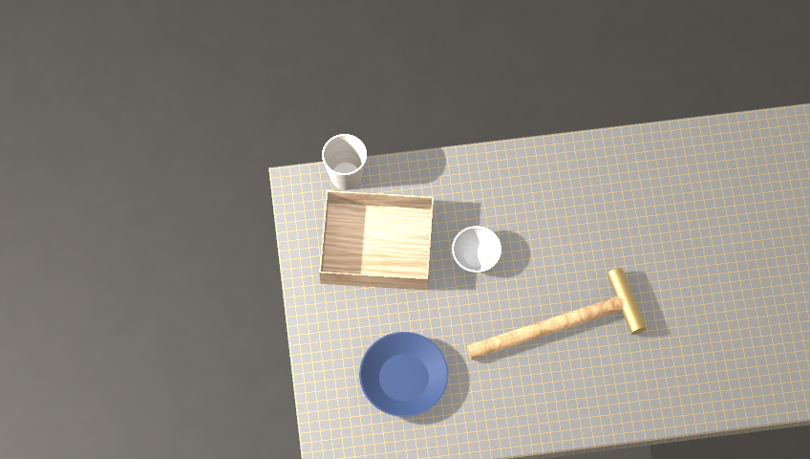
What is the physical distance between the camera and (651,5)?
4.456 m

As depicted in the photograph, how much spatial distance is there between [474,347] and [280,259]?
36.0 centimetres

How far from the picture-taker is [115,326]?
420.0cm

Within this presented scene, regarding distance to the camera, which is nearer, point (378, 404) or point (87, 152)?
point (378, 404)

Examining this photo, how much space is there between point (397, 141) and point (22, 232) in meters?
0.768

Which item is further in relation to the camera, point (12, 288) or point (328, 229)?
point (12, 288)

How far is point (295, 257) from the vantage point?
11.793 feet

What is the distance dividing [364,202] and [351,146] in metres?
0.095

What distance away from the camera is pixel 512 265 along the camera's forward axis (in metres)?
3.587

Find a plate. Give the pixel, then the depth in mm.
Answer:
[403, 374], 3513 mm

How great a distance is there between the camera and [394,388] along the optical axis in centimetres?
350.4

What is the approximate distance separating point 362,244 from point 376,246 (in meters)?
0.024

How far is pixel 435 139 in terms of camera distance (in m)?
4.346

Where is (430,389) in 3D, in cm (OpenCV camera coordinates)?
(4.1, 25.9, 349.9)

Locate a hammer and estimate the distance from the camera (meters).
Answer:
(569,319), 3.525 meters

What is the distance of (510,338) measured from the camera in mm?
3513

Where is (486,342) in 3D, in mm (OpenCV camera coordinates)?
(133, 184, 3510)

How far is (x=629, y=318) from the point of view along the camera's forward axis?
11.568 feet
